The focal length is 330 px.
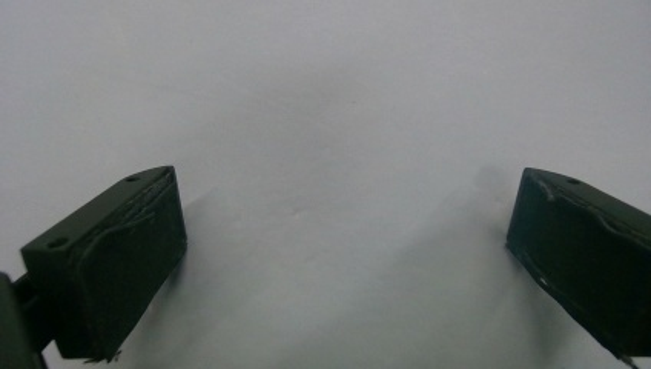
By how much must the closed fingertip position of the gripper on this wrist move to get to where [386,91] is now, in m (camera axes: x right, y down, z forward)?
(0.012, -0.040, 0.004)

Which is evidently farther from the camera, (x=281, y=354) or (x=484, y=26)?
(x=484, y=26)

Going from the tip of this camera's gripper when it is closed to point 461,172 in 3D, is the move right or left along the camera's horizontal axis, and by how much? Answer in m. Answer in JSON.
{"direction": "right", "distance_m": 0.033}

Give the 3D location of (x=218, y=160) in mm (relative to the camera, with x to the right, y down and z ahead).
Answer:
(-34, -8, 106)

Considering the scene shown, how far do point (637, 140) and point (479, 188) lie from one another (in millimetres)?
59

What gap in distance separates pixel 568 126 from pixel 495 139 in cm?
2.7

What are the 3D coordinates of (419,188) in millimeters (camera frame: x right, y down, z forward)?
(29, 1, 103)

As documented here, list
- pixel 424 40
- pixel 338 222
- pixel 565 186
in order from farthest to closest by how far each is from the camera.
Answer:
1. pixel 424 40
2. pixel 338 222
3. pixel 565 186

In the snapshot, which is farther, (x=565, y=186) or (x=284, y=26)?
(x=284, y=26)

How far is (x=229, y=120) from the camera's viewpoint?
112mm

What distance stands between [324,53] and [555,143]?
0.086 m

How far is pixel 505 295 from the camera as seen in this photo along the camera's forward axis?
9.1 centimetres

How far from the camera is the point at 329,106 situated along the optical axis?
114 mm

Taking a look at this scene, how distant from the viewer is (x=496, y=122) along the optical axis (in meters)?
0.113

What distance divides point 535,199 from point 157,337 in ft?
0.326

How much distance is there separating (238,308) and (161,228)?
3.0 centimetres

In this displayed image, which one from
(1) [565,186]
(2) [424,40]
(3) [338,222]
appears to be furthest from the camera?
(2) [424,40]

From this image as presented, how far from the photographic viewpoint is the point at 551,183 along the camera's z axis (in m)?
0.074

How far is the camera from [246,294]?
90 millimetres

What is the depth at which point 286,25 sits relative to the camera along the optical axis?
0.422ft

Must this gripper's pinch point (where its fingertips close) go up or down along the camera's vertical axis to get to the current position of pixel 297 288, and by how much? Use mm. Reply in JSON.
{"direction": "down", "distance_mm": 21}

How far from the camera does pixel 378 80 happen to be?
11.9 cm

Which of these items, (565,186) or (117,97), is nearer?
(565,186)

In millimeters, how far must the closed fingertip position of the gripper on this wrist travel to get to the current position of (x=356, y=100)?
37

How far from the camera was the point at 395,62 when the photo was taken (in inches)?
4.83

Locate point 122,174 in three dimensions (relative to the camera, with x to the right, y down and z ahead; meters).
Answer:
(-0.064, -0.003, 0.103)

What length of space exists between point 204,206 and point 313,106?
0.048m
